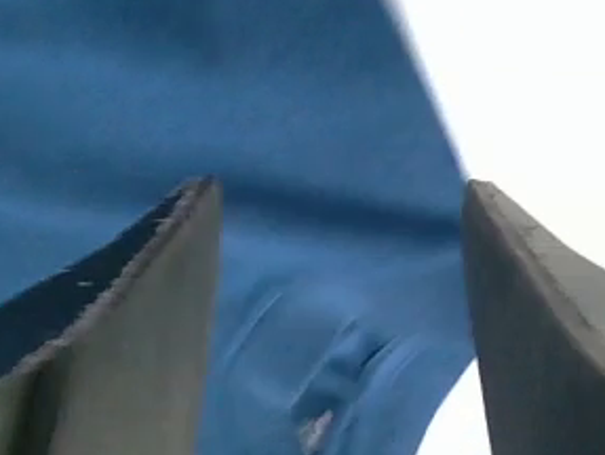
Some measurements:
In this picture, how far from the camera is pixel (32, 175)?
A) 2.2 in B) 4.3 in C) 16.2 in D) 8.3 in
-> D)
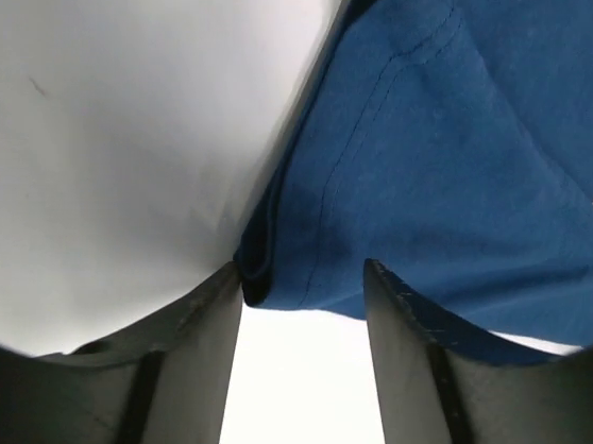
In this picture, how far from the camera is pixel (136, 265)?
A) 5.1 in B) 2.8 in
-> A)
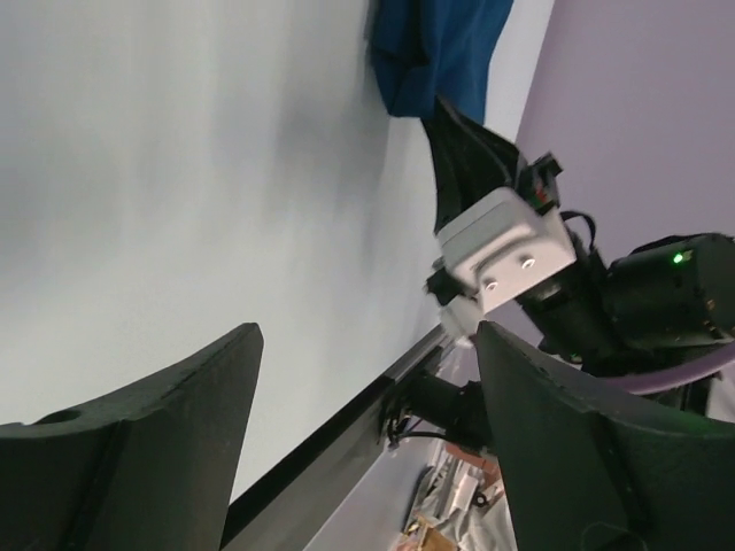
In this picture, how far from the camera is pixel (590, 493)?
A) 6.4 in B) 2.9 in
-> B)
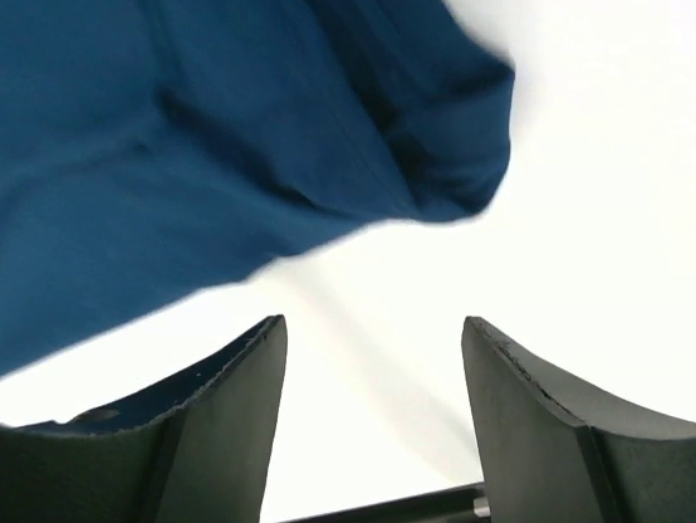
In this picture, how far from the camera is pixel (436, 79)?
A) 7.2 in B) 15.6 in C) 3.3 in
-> A)
